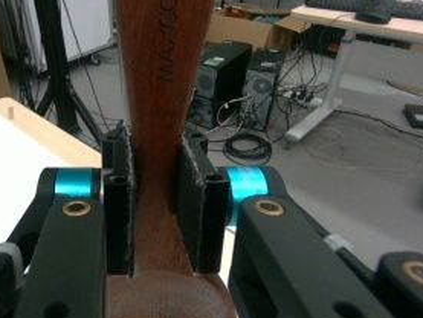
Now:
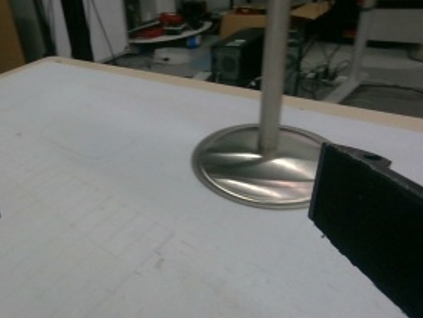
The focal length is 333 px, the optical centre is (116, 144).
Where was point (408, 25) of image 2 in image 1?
[384, 62]
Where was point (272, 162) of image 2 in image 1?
out of view
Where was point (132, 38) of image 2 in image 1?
[115, 28]
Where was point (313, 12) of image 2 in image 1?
[299, 26]
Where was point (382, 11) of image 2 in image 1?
[363, 43]
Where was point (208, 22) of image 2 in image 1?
hidden
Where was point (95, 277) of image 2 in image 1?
out of view
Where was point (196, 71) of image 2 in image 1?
hidden
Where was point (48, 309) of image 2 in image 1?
out of view
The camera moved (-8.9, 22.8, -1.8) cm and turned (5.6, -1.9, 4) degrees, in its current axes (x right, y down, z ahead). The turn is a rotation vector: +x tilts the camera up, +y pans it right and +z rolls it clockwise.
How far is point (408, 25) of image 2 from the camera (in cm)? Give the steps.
Same point in image 1: (384, 62)
Lens distortion: small
Without the rotation = (384, 62) rotated by (-5.6, 1.9, -4) degrees = (391, 75)
Disparity in y = 75 − 25 = 50 px
Pixels from centre = 75 − 144 = -69 px
Depth = (focal length × move down − pixels from centre × move ahead) / disparity = (333 × 22.8 − (-69) × (-1.8)) / 50 = (7592.4 − 124.2) / 50 = 7468.2 / 50 = 149.4 cm
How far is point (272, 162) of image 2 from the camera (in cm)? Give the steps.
Same point in image 1: out of view, so can't triangulate
Depth by eye ≈ 30.7 cm
